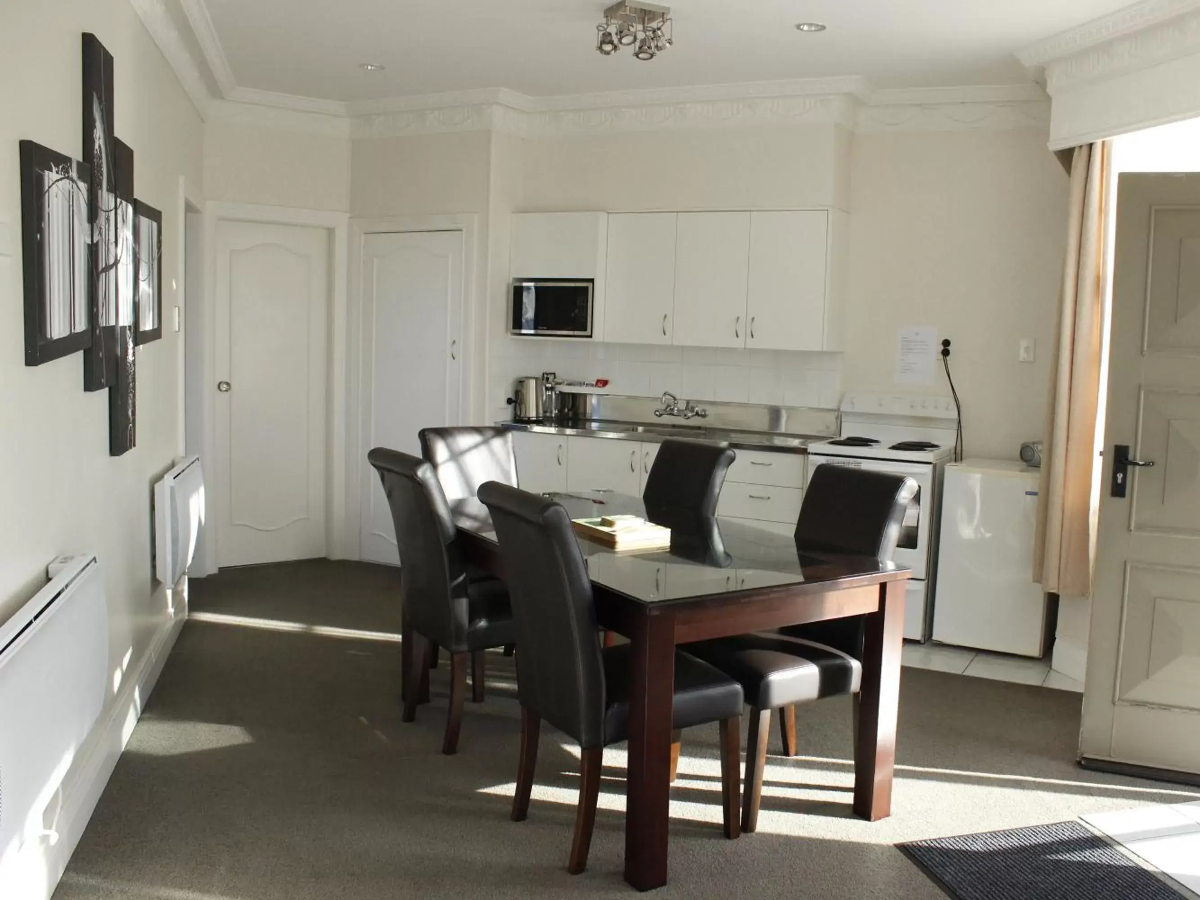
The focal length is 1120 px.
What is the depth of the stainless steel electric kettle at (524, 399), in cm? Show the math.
Endpoints: (526, 376), (526, 421)
True size: about 25.3 cm
Size in pixels = 421 - 376 = 45 px
Distance from the camera = focal length * true size / size in pixels = 1120 * 25.3 / 45 = 629.7 cm
